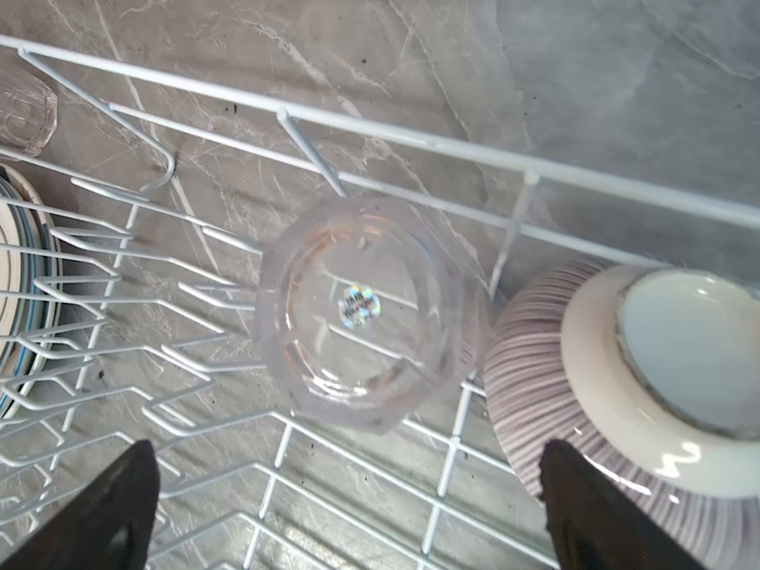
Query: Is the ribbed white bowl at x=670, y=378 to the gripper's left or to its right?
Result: Right
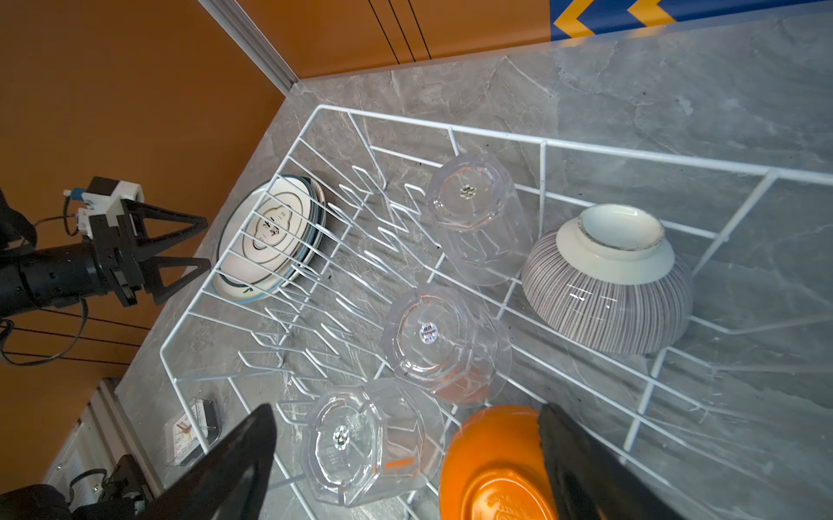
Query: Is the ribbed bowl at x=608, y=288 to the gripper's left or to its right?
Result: Right
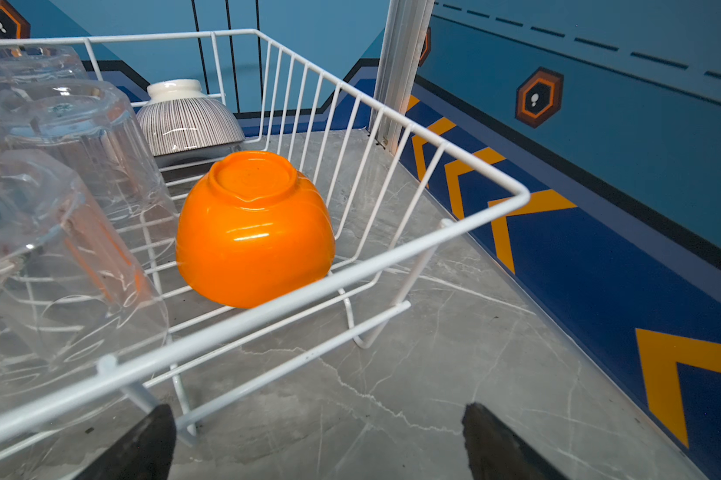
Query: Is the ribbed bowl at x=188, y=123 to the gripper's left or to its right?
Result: Left
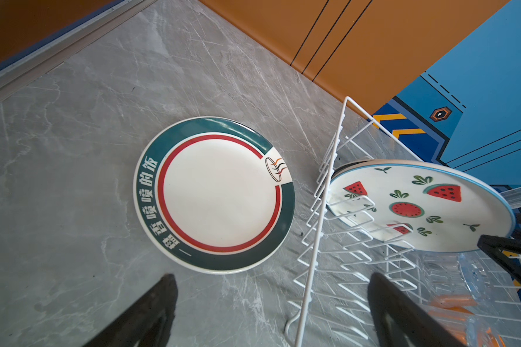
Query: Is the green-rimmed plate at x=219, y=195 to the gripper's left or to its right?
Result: Left
